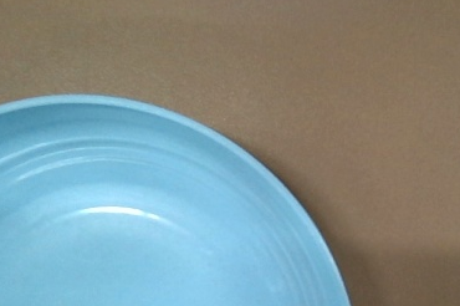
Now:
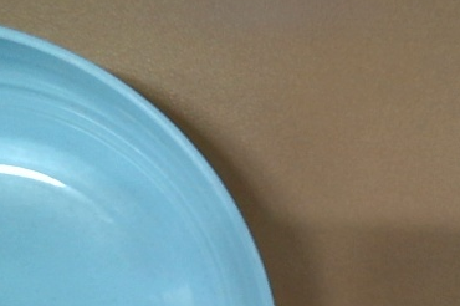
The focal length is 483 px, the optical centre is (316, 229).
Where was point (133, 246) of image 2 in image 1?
[240, 274]
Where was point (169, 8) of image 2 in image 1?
[267, 82]
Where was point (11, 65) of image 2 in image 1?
[153, 132]
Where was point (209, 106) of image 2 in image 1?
[299, 160]
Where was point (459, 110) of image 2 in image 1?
out of view
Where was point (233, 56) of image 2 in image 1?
[318, 120]
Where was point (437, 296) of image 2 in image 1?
out of view
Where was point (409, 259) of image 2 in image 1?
out of view
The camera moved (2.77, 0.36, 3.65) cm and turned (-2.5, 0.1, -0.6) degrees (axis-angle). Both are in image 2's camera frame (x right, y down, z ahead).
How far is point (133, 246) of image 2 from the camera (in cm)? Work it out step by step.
Match in image 1: (240, 274)
Lens distortion: small
Without the rotation = (240, 274) rotated by (2.5, -0.1, 0.6) degrees = (239, 252)
Disparity in x = 239 − 133 = 106 px
Pixels from centre = 239 − 316 = -77 px
Depth = (focal length × move right − pixels from centre × move ahead) / disparity = (483 × 2.77 − (-77) × 3.65) / 106 = (1337.91 − (-281.05)) / 106 = 1618.96 / 106 = 15.3 cm
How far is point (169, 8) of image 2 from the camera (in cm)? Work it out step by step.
Match in image 1: (267, 82)
Lens distortion: small
Without the rotation = (267, 82) rotated by (2.5, -0.1, 0.6) degrees = (267, 58)
Disparity in x = 267 − 169 = 98 px
Pixels from centre = 267 − 316 = -49 px
Depth = (focal length × move right − pixels from centre × move ahead) / disparity = (483 × 2.77 − (-49) × 3.65) / 98 = (1337.91 − (-178.85)) / 98 = 1516.76 / 98 = 15.5 cm
